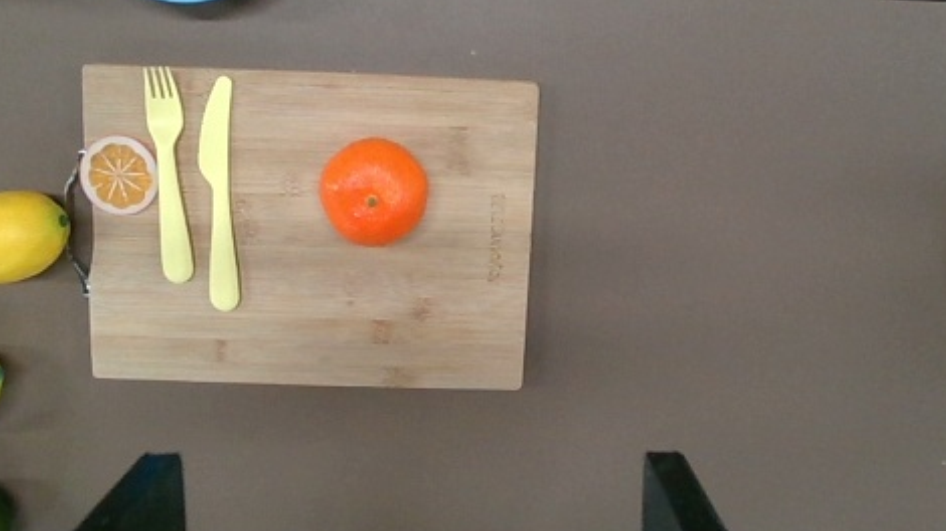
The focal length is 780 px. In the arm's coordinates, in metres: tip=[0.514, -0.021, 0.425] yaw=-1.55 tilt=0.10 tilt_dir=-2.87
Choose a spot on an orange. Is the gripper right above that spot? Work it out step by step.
Orange: pixel (371, 182)
Spot straight below the gripper: (437, 156)
Error right in the image ~ -0.043 m
Error up in the image ~ -0.007 m
Image right, in the arm's axes = (cos(yaw), sin(yaw)) = (cos(-1.55), sin(-1.55)) = (0.021, -1.000)
Image up, in the arm's axes = (-sin(yaw), cos(yaw)) = (1.000, 0.021)
Move = error right * image right + error up * image up = -0.043 * (0.021, -1.000) + (-0.007) * (1.000, 0.021) = (-0.008, 0.043) m
Goal = tip + move = (0.514, -0.021) + (-0.008, 0.043) = (0.506, 0.022) m
Distance to move = sqrt((-0.008)**2 + 0.043**2) = 0.044 m
Lined up (within 0.02 m)? 0.044 >= 0.02, so no
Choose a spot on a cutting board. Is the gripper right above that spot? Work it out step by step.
Cutting board: pixel (415, 312)
Spot straight below the gripper: (437, 156)
Error right in the image ~ -0.019 m
Error up in the image ~ -0.120 m
Image right, in the arm's axes = (cos(yaw), sin(yaw)) = (cos(-1.55), sin(-1.55)) = (0.021, -1.000)
Image up, in the arm's axes = (-sin(yaw), cos(yaw)) = (1.000, 0.021)
Move = error right * image right + error up * image up = -0.019 * (0.021, -1.000) + (-0.120) * (1.000, 0.021) = (-0.120, 0.016) m
Goal = tip + move = (0.514, -0.021) + (-0.120, 0.016) = (0.394, -0.005) m
Distance to move = sqrt((-0.120)**2 + 0.016**2) = 0.121 m
Lined up (within 0.02 m)? 0.121 >= 0.02, so no
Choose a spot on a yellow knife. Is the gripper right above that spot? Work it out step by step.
Yellow knife: pixel (214, 131)
Spot straight below the gripper: (437, 156)
Error right in the image ~ -0.161 m
Error up in the image ~ 0.023 m
Image right, in the arm's axes = (cos(yaw), sin(yaw)) = (cos(-1.55), sin(-1.55)) = (0.021, -1.000)
Image up, in the arm's axes = (-sin(yaw), cos(yaw)) = (1.000, 0.021)
Move = error right * image right + error up * image up = -0.161 * (0.021, -1.000) + 0.023 * (1.000, 0.021) = (0.020, 0.161) m
Goal = tip + move = (0.514, -0.021) + (0.020, 0.161) = (0.534, 0.140) m
Distance to move = sqrt(0.020**2 + 0.161**2) = 0.162 m
Lined up (within 0.02 m)? 0.162 >= 0.02, so no
